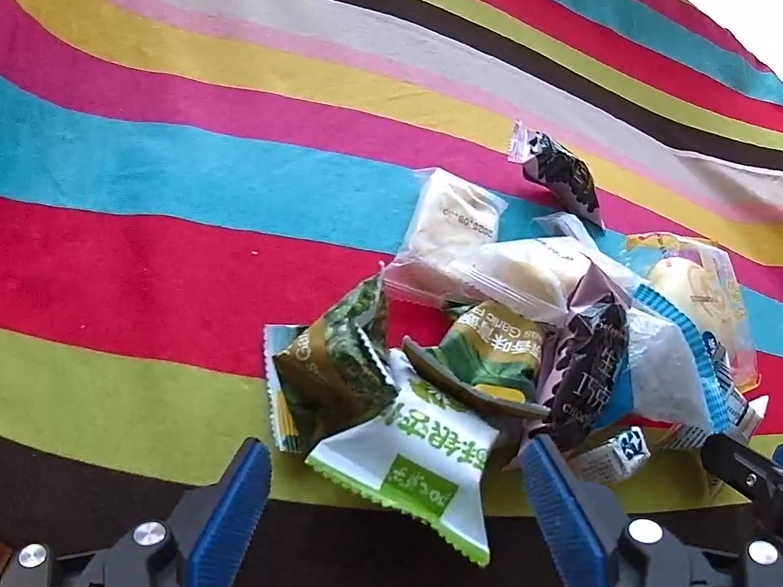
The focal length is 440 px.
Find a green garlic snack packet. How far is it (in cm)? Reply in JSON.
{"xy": [334, 380], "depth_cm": 13.3}
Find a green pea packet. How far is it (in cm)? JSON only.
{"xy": [418, 458], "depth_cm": 12.6}
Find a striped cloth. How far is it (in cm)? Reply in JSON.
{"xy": [179, 95], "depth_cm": 21.1}
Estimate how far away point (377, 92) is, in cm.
25.9
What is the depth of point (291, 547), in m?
0.133
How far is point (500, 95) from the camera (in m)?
0.303
